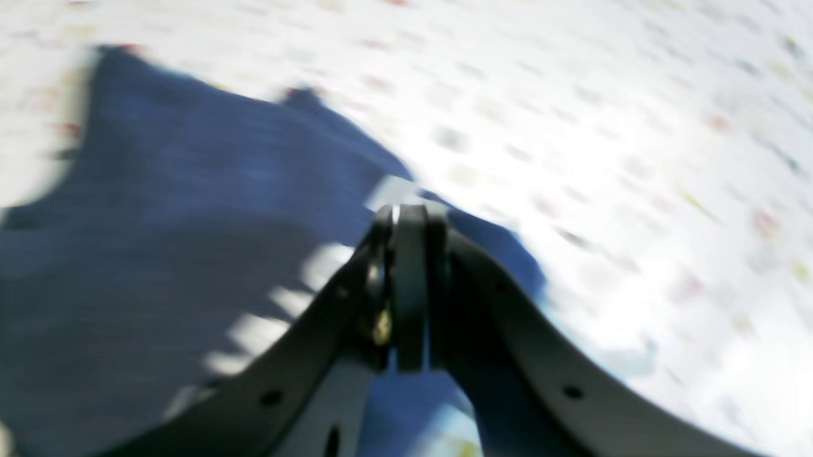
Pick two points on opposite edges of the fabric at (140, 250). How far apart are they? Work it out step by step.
Real span ≈ 20.3 cm
Edges: (0, 418), (266, 102)
Apparent span = √((266 − 0)² + (418 − 102)²) = 413 px
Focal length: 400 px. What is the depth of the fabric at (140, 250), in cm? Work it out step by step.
Depth = focal length × real span / apparent span = 400 × 20.3 / 413 = 19.7 cm
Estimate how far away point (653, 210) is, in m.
0.22
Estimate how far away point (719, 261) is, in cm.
21.5
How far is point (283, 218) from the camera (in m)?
0.21
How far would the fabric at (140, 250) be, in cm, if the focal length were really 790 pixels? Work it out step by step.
Depth = focal length × real span / apparent span = 790 × 20.3 / 413 = 38.8 cm
